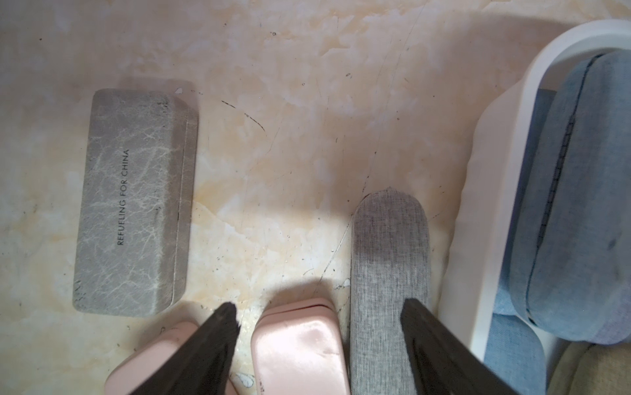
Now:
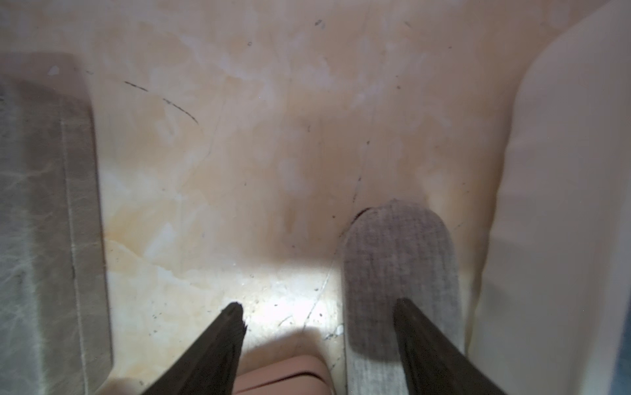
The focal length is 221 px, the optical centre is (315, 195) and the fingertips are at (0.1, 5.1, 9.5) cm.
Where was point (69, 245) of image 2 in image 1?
[179, 198]
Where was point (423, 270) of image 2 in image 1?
[405, 230]
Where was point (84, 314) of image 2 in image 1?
[178, 246]
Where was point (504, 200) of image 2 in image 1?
[466, 197]
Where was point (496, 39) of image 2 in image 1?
[465, 93]
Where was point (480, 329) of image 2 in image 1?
[447, 288]
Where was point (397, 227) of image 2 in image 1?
[390, 202]
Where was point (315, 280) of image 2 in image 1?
[332, 244]
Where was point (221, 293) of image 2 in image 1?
[266, 247]
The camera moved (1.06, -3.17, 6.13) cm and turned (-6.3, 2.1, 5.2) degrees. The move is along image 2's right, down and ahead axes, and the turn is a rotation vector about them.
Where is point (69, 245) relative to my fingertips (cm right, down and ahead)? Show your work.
In image 1: (179, 198)
Lens distortion: small
Without the rotation = (179, 198) rotated by (6.3, -2.1, -5.2) degrees = (167, 186)
Disparity in x = 167 - 69 = 98 px
Pixels from centre = 167 - 315 = -148 px
Depth = (focal length * move right - pixels from centre * move ahead) / disparity = (221 * 1.06 - (-148) * 6.13) / 98 = (234.26 - (-907.24)) / 98 = 1141.5 / 98 = 11.6 cm
Right of the camera ≈ -13.0 cm
Down from the camera ≈ 2.5 cm
Offset = (right, down, depth) - fingertips = (-13.0, 2.5, 11.6) - (0.1, 5.1, 9.5) = (-13.1, -2.6, 2.1) cm
Is that point where the fingertips would close? no
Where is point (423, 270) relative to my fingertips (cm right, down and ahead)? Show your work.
In image 1: (405, 230)
Lens distortion: small
Without the rotation = (405, 230) rotated by (6.3, -2.1, -5.2) degrees = (397, 197)
Disparity in y = 197 - 270 = -73 px
Pixels from centre = 197 - 195 = 2 px
Depth = (focal length * move down - pixels from centre * move ahead) / disparity = (221 * (-3.17) - 2 * 6.13) / (-73) = (-700.57 - 12.26) / (-73) = -712.83 / (-73) = 9.8 cm
Right of the camera ≈ 4.8 cm
Down from the camera ≈ 3.1 cm
Offset = (right, down, depth) - fingertips = (4.8, 3.1, 9.8) - (0.1, 5.1, 9.5) = (4.7, -2.0, 0.3) cm
Is that point where the fingertips would close? maybe
